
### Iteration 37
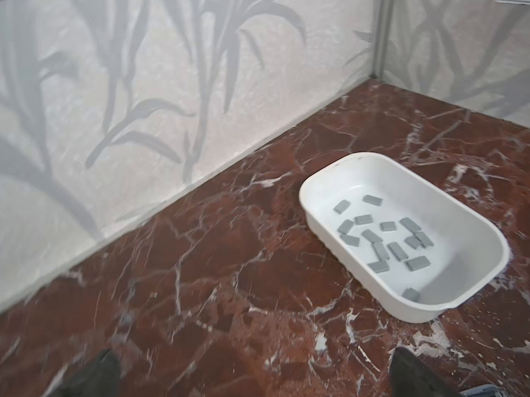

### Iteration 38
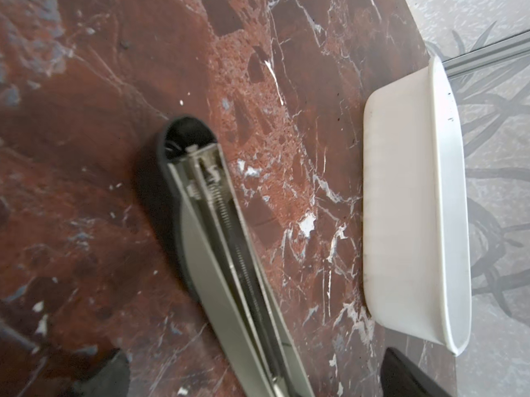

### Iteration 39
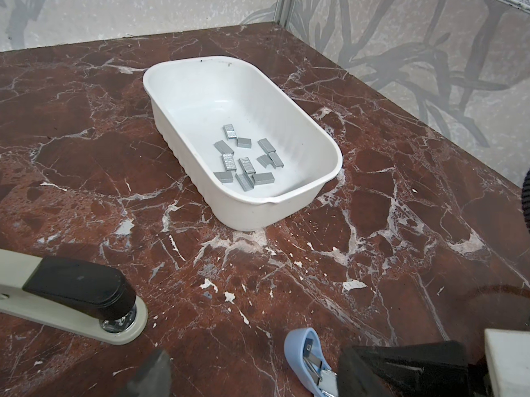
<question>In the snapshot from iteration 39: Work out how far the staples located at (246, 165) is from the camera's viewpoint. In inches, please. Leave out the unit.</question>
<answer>14.0</answer>

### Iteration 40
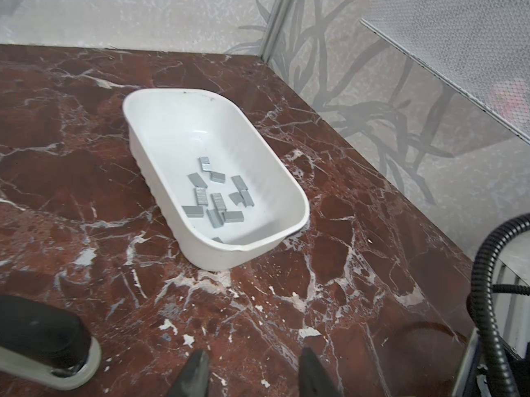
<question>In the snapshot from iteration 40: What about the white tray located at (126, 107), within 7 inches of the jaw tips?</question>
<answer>No</answer>
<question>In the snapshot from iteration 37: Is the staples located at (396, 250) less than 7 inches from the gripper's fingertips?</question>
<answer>No</answer>
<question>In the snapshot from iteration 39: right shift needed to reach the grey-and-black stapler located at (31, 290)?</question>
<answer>No</answer>
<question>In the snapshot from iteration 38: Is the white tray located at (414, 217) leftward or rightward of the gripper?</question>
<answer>right</answer>
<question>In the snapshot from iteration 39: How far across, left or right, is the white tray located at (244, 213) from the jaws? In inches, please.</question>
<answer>left: 0.2</answer>
